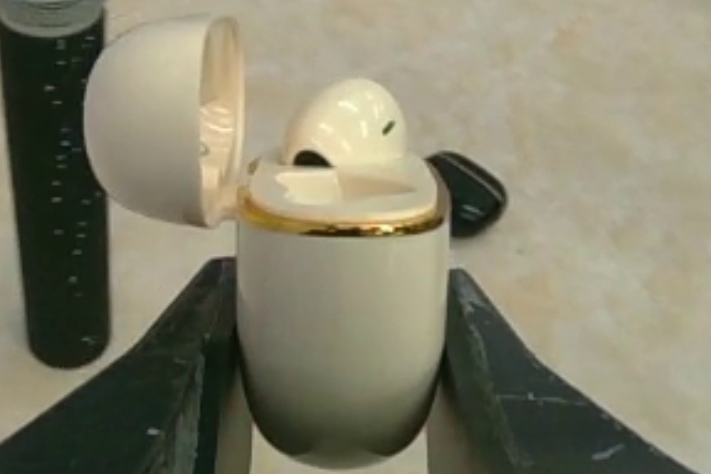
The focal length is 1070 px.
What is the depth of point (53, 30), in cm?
35.7
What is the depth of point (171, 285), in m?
0.53
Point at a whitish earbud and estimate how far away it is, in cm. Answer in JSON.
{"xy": [344, 132], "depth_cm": 11.1}
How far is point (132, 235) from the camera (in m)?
0.55
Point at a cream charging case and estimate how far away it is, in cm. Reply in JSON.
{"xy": [336, 206], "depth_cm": 10.4}
